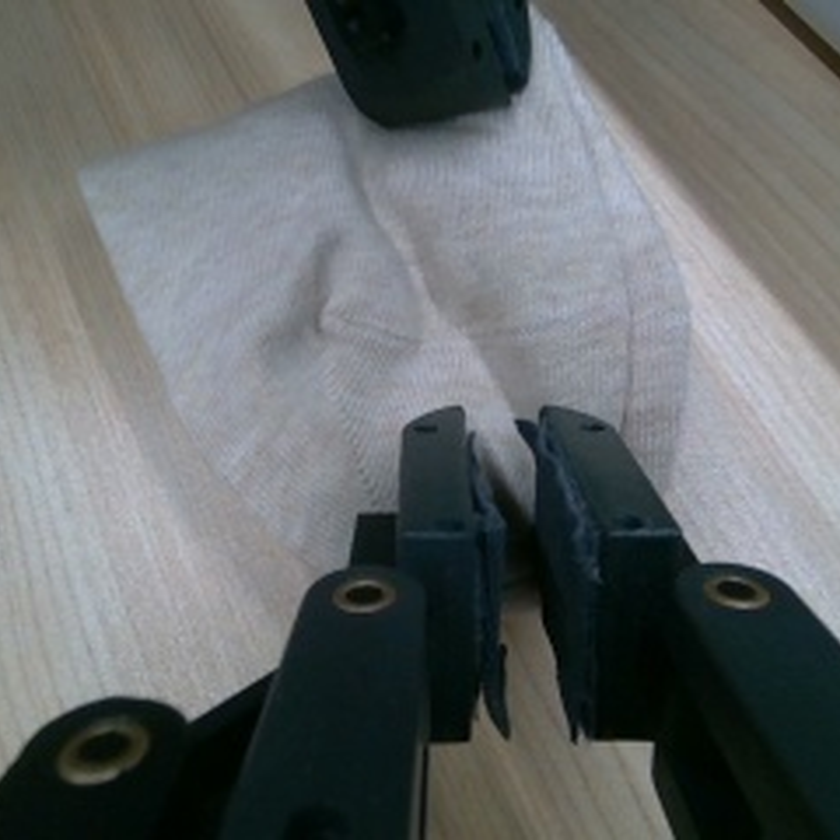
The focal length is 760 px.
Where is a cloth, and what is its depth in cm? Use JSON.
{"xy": [379, 274], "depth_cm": 10.2}
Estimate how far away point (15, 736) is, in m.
0.109
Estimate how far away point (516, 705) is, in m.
0.108
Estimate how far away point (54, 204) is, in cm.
14.8
